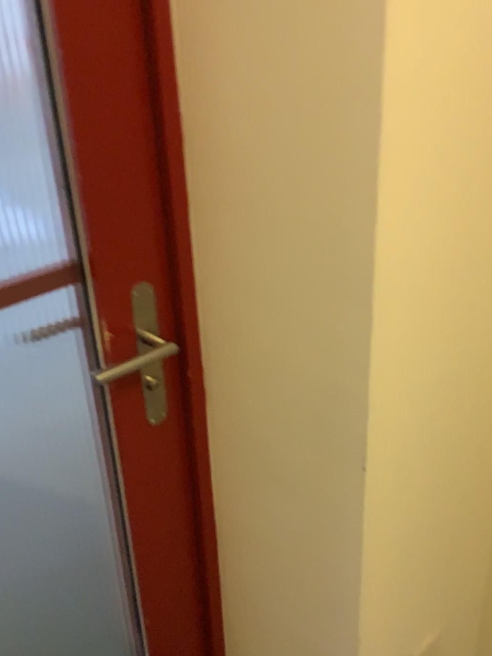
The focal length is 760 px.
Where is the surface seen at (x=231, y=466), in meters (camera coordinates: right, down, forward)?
(-0.02, 0.22, 1.19)

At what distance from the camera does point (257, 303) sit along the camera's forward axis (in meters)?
1.00

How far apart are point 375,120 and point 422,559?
751 mm

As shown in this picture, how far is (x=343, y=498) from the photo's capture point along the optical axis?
3.29ft

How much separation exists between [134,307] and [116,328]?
0.05 metres

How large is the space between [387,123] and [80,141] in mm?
372

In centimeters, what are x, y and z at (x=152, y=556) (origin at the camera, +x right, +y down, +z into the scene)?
(-16, 38, 127)

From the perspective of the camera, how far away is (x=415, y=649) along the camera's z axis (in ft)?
4.35

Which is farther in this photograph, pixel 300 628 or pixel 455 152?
pixel 300 628

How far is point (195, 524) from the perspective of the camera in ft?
4.25

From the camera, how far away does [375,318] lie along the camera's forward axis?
2.86 feet

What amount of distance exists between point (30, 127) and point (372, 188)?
3.83 ft

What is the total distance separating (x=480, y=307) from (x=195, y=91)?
0.48 m

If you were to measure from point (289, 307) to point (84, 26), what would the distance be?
1.31 feet

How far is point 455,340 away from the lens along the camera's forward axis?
3.39 feet

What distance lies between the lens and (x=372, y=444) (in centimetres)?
97

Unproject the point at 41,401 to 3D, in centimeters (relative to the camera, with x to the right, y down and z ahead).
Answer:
(-58, 21, 216)

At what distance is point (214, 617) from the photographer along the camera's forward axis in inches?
55.6

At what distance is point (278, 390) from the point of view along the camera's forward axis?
102cm
